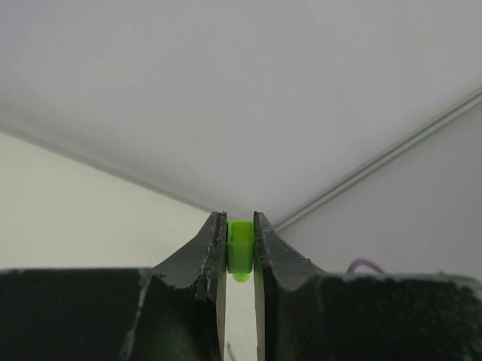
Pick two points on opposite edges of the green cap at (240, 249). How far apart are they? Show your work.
True size ≈ 2.9 cm
Edges: (240, 220), (240, 282)
Size in the image = 282 - 220 = 62 px
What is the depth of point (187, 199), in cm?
67.3
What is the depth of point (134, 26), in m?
0.374
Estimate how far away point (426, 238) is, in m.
0.721
